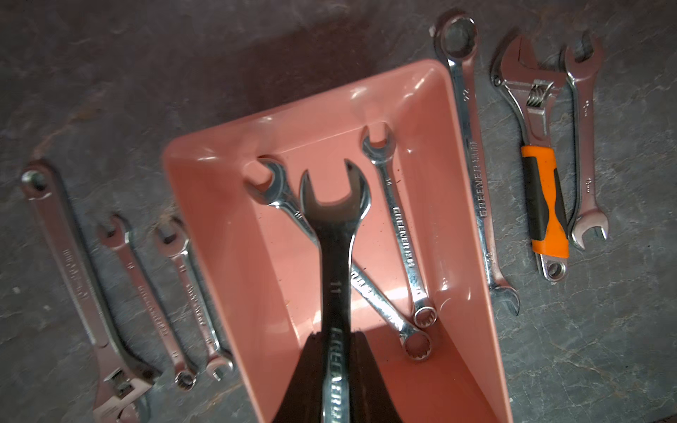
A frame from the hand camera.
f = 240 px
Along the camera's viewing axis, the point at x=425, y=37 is 20.0 centimetres out.
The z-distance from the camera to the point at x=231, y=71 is 19.9 centimetres.
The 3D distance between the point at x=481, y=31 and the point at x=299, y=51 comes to 15.5 centimetres.
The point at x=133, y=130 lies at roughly 20.3 centimetres from the camera.
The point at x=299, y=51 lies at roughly 19.8 centimetres from the camera.
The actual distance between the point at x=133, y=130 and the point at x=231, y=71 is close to 9.7 centimetres.
